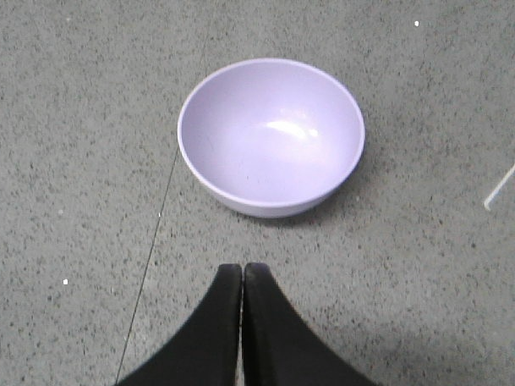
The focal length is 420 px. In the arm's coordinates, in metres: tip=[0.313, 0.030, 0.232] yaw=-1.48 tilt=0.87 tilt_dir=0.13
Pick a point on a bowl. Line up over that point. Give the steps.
Bowl: pixel (271, 129)
Spot straight below the gripper: (247, 364)
Offset right in the image ≈ 0.018 m
Offset up in the image ≈ 0.181 m
Image right, in the arm's axes = (cos(yaw), sin(yaw)) = (cos(-1.48), sin(-1.48)) = (0.091, -0.996)
Image up, in the arm's axes = (-sin(yaw), cos(yaw)) = (0.996, 0.091)
Move = offset right × image right + offset up × image up = 0.018 × (0.091, -0.996) + 0.181 × (0.996, 0.091) = (0.182, -0.001) m
Target = tip + move = (0.313, 0.030) + (0.182, -0.001) = (0.495, 0.029) m
Distance to move = √(0.182² + (-0.001)²) = 0.182 m
Lined up to begin with (within 0.02 m)? 0.182 ≥ 0.02, so no
